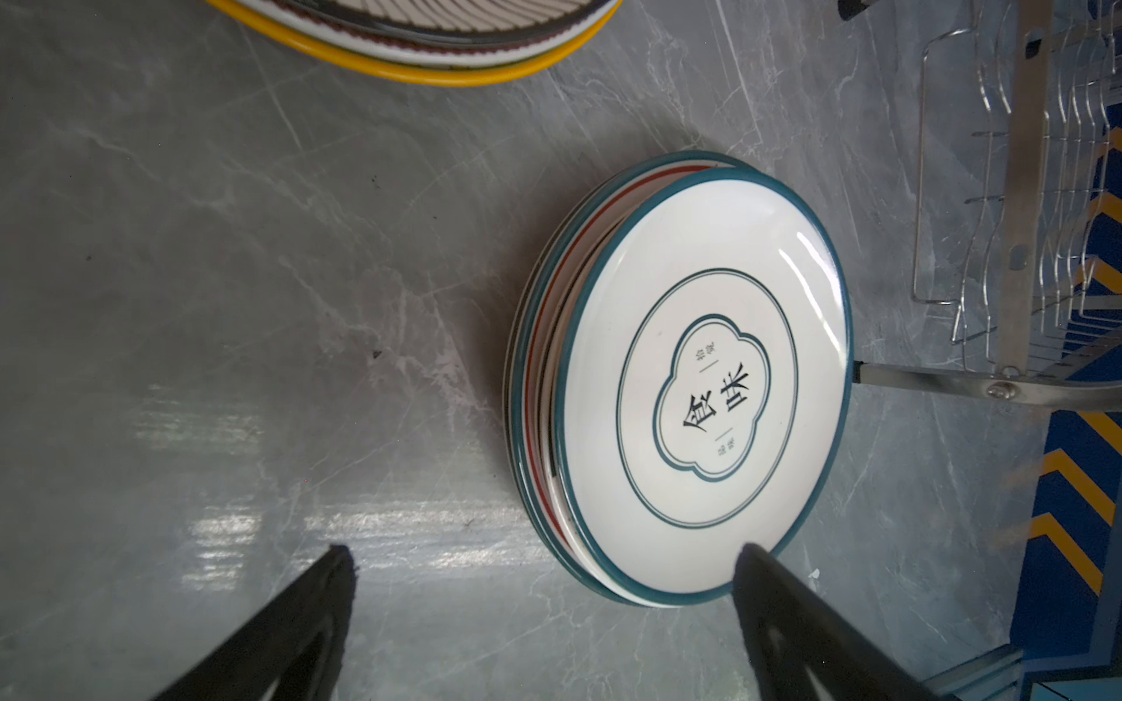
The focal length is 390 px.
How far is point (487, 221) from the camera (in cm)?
16.5
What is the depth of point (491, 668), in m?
0.18
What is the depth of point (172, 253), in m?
0.12
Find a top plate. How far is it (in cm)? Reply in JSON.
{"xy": [707, 351], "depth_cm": 18.5}
